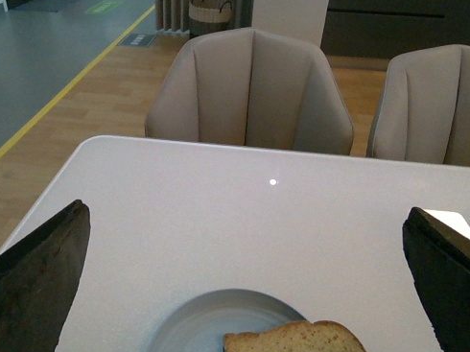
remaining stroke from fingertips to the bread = 16cm.
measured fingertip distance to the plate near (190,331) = 40cm.
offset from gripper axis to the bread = Right by 8cm, down by 32cm.
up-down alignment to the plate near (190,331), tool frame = Down by 35cm.
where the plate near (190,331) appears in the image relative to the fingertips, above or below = Below.
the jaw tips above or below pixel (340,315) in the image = Above.
